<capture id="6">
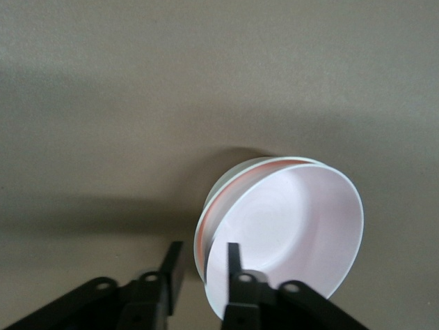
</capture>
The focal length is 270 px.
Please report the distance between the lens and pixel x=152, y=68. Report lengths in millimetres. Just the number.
179
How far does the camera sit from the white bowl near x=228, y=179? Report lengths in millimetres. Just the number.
185
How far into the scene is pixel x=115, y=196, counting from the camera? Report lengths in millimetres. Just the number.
196
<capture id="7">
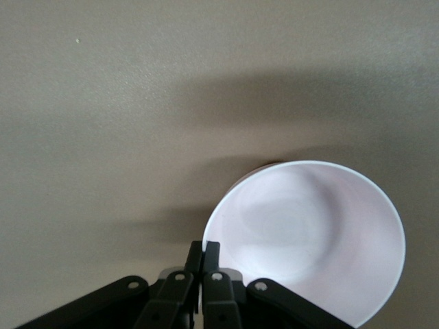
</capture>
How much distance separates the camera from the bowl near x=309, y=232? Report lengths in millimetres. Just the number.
190
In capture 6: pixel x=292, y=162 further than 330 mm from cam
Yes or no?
no
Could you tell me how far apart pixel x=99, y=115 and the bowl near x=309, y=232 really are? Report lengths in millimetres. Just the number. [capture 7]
164
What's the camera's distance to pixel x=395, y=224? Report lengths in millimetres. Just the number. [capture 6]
247
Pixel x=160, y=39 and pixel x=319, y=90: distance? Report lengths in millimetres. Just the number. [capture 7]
103
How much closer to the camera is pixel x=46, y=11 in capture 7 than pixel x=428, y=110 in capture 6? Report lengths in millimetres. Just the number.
66
